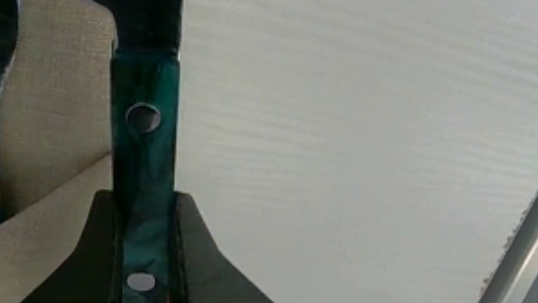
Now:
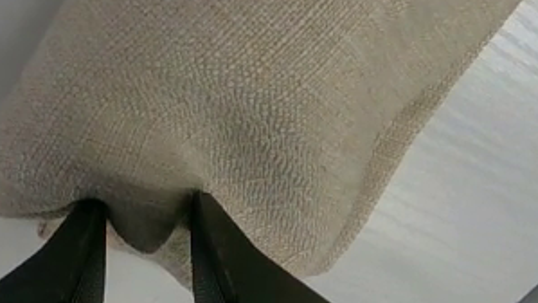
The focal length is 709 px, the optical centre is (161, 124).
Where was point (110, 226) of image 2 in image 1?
on the gripper
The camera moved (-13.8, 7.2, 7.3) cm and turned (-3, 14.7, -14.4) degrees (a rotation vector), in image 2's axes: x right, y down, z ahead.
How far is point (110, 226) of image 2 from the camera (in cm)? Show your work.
Match in image 1: it moves with the camera, so can't triangulate
Depth by eye ≈ 13.9 cm
